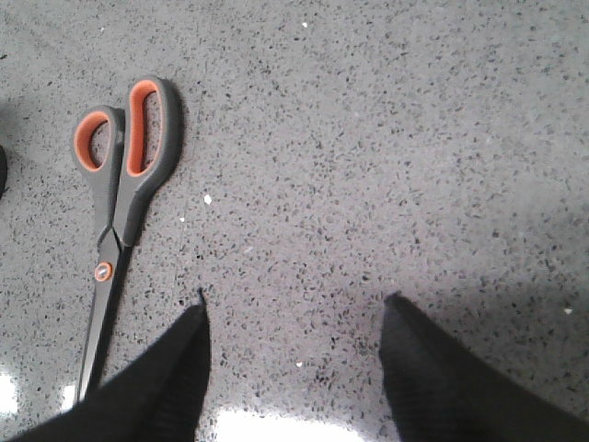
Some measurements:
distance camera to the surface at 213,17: 28.5 cm
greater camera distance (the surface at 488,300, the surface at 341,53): the surface at 341,53
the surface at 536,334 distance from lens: 16.6 cm
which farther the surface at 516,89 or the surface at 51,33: the surface at 51,33
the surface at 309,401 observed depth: 19.0 cm
